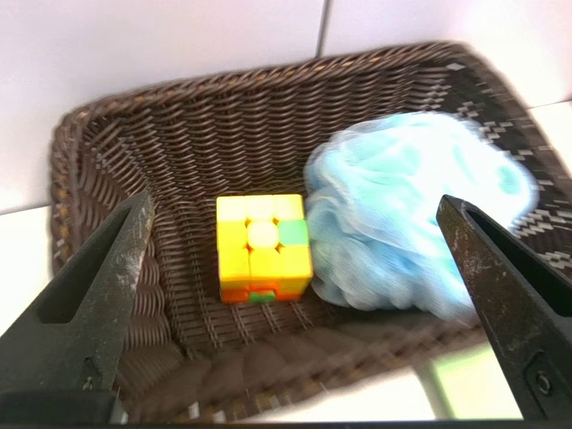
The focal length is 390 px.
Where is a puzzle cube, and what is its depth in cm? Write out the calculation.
Position in the image: (263, 243)
Edges: (217, 250), (308, 246)
Size in the image = sqrt((308 - 217)**2 + (250 - 246)**2) = 91 px
True size ~ 5.6 cm
Depth = focal length * true size / size in the image = 390 * 5.6 / 91 = 24.0 cm
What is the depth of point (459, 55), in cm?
27.3
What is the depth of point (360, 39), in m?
0.265
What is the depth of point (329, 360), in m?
0.181
